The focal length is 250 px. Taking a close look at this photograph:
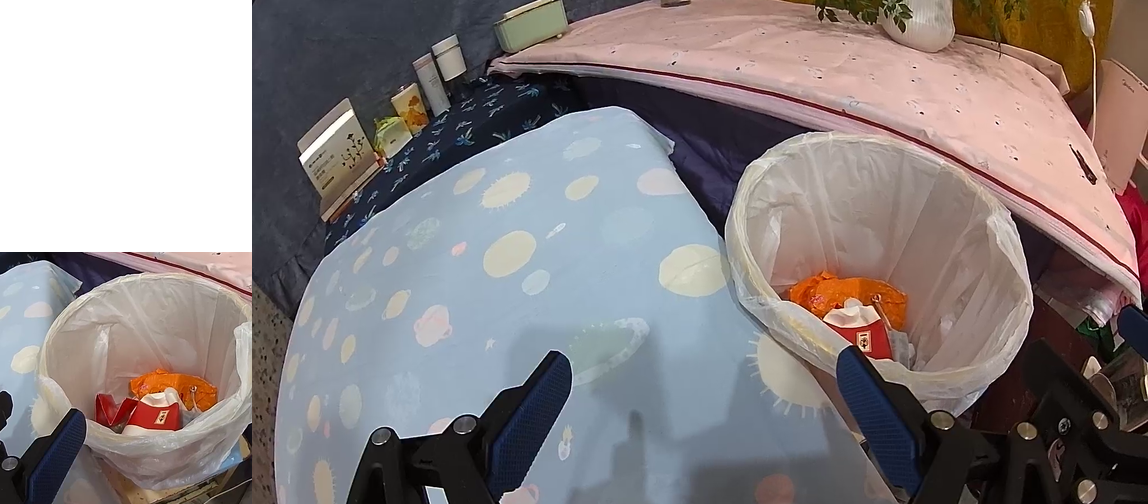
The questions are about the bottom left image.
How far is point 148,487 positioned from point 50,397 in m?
0.135

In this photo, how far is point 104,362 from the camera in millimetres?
385

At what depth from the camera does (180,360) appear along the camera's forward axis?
418 millimetres

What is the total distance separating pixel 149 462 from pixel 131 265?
0.307m

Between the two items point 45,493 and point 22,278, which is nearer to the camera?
point 45,493

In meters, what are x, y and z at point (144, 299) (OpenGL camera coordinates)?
(0.025, 0.116, -0.356)

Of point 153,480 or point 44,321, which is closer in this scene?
point 153,480

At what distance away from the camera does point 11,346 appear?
1.023 feet

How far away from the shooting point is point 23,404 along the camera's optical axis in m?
0.248

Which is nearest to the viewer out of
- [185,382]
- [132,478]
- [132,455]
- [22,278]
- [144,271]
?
[132,455]

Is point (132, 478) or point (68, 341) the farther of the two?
point (68, 341)

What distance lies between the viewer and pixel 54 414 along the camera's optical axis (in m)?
0.225

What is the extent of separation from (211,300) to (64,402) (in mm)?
224

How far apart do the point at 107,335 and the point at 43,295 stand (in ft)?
0.450

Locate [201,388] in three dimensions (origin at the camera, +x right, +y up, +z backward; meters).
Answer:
(0.125, -0.018, -0.398)

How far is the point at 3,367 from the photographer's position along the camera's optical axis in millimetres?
290

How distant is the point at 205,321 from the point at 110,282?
148mm

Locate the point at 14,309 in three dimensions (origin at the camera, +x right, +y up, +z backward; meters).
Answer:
(-0.192, 0.103, -0.372)

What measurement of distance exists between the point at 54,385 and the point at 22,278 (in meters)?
0.335

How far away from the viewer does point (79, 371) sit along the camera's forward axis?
343 millimetres

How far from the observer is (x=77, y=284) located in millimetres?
553

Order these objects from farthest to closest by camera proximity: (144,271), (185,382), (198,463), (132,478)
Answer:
(185,382)
(144,271)
(132,478)
(198,463)

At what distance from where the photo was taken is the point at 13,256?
2.446ft
